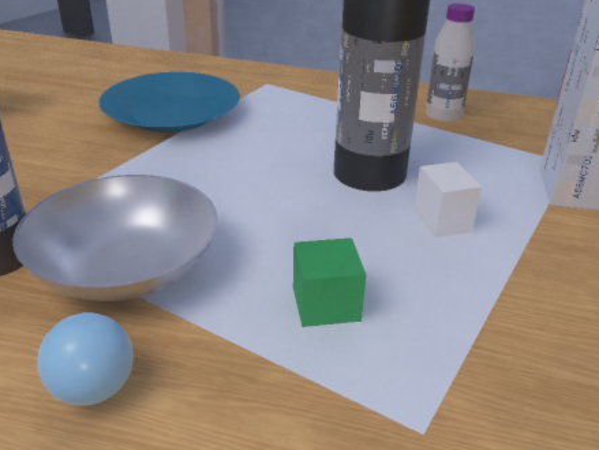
Question: Let me check the distance from pixel x=551, y=285 to the bowl near x=116, y=236. Use a full sentence.
Answer: The 3D distance between pixel x=551, y=285 and the bowl near x=116, y=236 comes to 36.6 centimeters.

Question: Which sits in front relative to the camera, the bowl near x=116, y=236 or the bottle near x=452, y=64? Use a full sentence.
Answer: Of the bowl near x=116, y=236 and the bottle near x=452, y=64, the camera is closer to the bowl.

Question: How far back from the lens is the plate near x=169, y=100? Use a full sentence.
Answer: From where the picture was taken, the plate near x=169, y=100 is about 78.6 centimeters away.

Question: Guess how far pixel x=551, y=285 is from the lens. Use a full sentence.
Answer: Pixel x=551, y=285 has a depth from the camera of 50.8 centimeters.

Question: How far does pixel x=178, y=97 lie from the point of view of this shot? Use a full sentence.
Answer: In this image, the depth of pixel x=178, y=97 is roughly 79.4 centimeters.

Question: Which sits further from the lens, pixel x=315, y=315 or pixel x=88, y=191? Use a full sentence.
Answer: Of the two, pixel x=88, y=191 and pixel x=315, y=315, the farther is pixel x=88, y=191.

Question: please estimate depth for pixel x=592, y=124
Use a full sentence.
Answer: The camera sees pixel x=592, y=124 at a depth of 55.6 centimeters.

